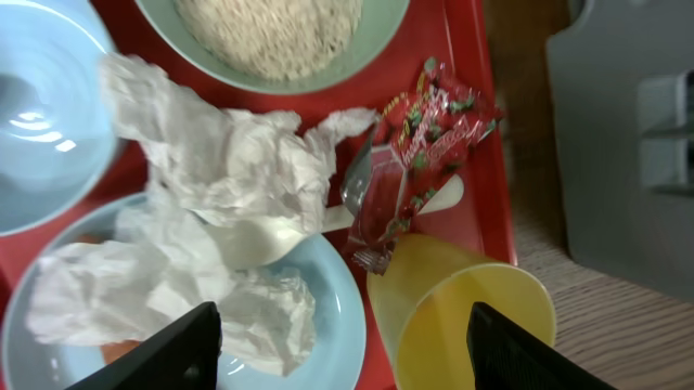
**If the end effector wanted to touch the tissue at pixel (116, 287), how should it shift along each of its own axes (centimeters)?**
left by 10.6 centimeters / down by 3.7 centimeters / forward by 5.5 centimeters

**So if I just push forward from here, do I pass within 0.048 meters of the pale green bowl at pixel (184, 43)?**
no

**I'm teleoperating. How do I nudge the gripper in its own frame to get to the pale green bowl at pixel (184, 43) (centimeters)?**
left by 6.9 centimeters / up by 6.5 centimeters / forward by 9.3 centimeters

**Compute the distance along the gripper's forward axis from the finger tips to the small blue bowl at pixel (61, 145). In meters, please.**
0.098 meters

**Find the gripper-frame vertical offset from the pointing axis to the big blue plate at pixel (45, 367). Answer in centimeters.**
down by 9.5 centimeters

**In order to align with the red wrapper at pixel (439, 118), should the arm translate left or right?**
right

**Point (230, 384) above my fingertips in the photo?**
no

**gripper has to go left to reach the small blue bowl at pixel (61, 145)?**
yes

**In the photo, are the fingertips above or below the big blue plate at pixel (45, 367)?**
above

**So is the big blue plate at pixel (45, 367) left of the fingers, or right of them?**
left

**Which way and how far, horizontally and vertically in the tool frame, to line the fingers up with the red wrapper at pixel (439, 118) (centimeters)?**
right by 5.6 centimeters / up by 2.1 centimeters

